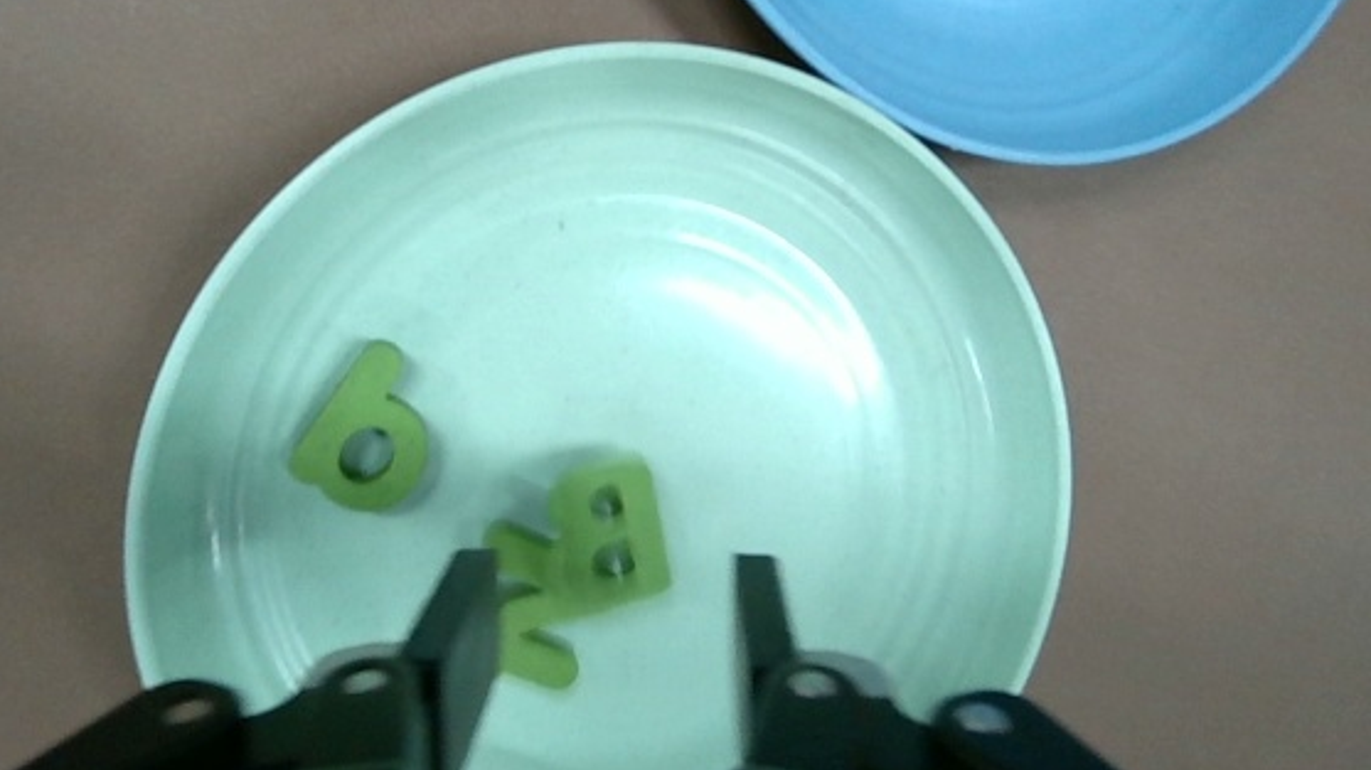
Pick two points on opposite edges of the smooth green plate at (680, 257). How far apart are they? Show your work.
Physical span ≈ 19.2 cm
Opposite edges: (140, 452), (1068, 443)
Span in the image = √((1068 - 140)² + (452 - 443)²) = 928 px
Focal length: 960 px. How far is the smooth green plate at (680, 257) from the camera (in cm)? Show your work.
Depth = focal length × physical span / span in the image = 960 × 19.2 / 928 = 19.9 cm
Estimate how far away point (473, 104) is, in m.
0.182
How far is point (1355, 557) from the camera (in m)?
0.279
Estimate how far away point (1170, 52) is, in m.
0.239
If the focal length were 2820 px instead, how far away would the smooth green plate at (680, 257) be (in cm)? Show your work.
Depth = focal length × physical span / span in the image = 2820 × 19.2 / 928 = 58.3 cm
